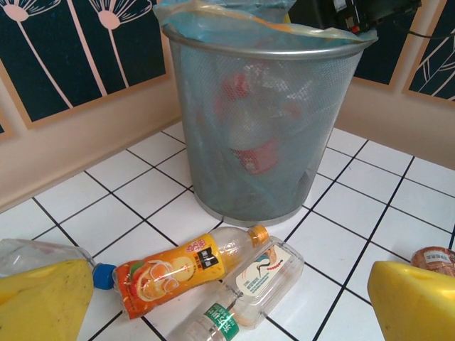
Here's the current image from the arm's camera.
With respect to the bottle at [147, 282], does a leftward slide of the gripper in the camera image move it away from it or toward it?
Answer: toward it
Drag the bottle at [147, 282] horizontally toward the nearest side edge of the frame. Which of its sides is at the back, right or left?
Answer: right
